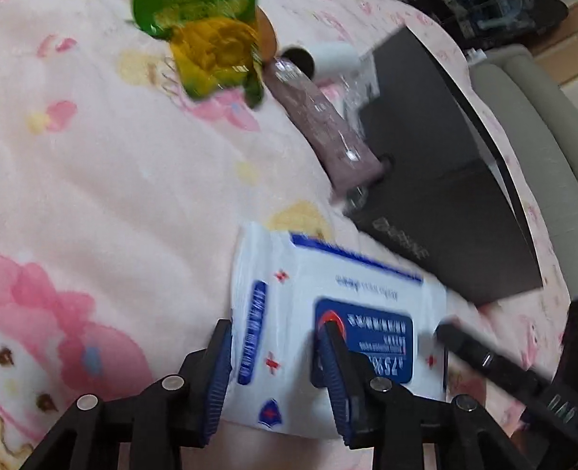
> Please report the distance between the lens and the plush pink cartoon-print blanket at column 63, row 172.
3.6 in.
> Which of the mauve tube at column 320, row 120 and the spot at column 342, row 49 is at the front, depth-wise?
The mauve tube at column 320, row 120.
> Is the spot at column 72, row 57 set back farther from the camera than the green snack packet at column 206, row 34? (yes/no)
No.
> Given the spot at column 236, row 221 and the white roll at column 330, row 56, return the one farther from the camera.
The white roll at column 330, row 56.
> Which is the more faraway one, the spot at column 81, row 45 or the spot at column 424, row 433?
The spot at column 81, row 45.
